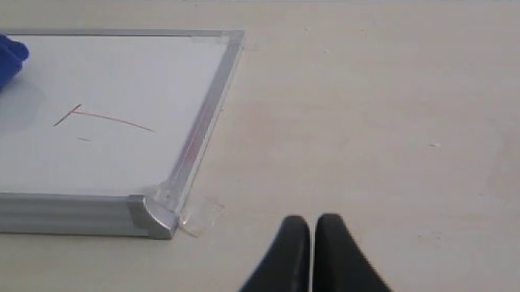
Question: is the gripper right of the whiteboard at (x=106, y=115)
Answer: yep

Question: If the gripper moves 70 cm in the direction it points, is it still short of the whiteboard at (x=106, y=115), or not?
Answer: nope

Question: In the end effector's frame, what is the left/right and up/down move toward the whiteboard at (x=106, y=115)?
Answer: left by 17.6 cm, down by 8.2 cm

